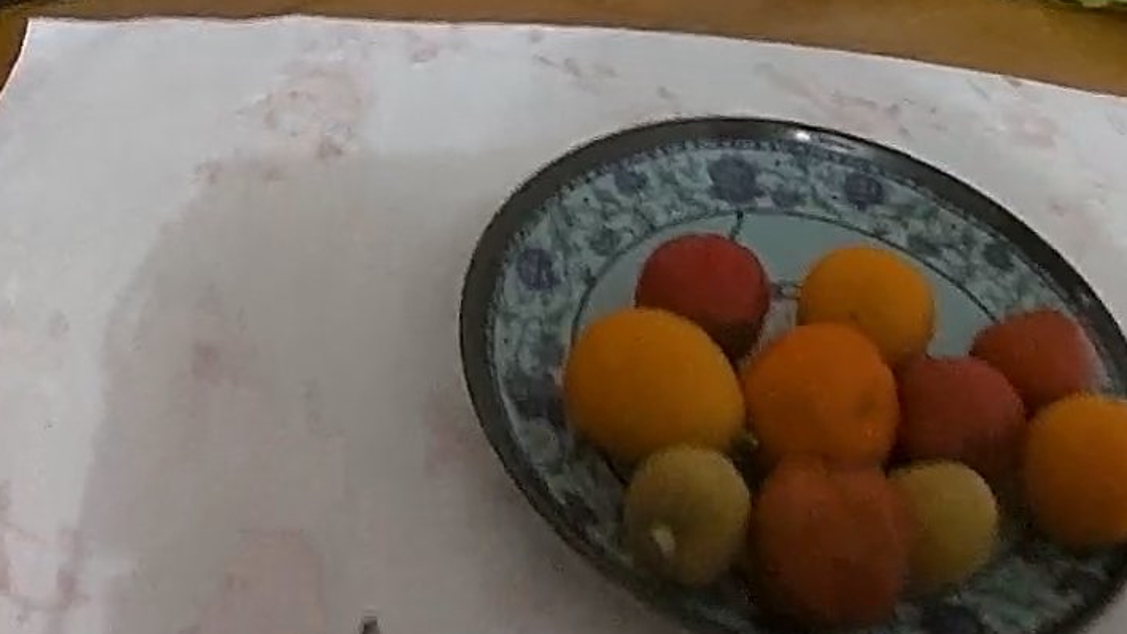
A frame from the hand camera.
Which of the orange at [649, 382] or the brownish round fruit at [825, 525] survives longer if the picture is cropped downward from its top?
Answer: the brownish round fruit
If the brownish round fruit at [825, 525] were pushed straight toward the orange at [649, 382], which way would it move from the camera's view, left or right?
Answer: left
